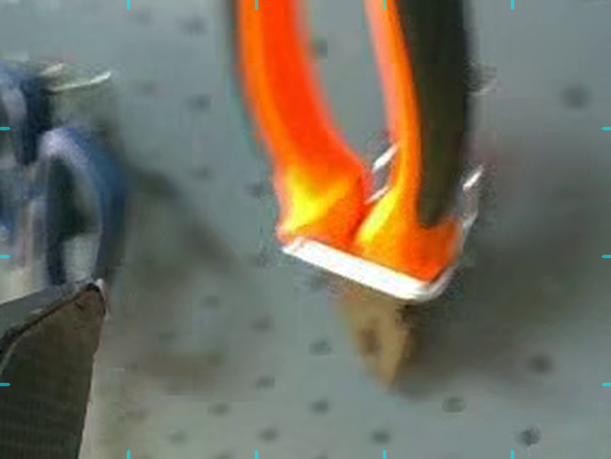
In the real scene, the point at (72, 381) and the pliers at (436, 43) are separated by 9 cm, point to point.
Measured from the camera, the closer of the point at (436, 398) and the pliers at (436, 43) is the pliers at (436, 43).
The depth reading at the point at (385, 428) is 26 cm.
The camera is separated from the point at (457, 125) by 16 cm.
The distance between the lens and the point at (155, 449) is 36 cm.
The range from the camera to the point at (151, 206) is 30 cm.
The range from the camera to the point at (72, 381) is 9 cm.
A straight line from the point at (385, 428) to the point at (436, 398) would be 3 cm long.
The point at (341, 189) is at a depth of 20 cm.
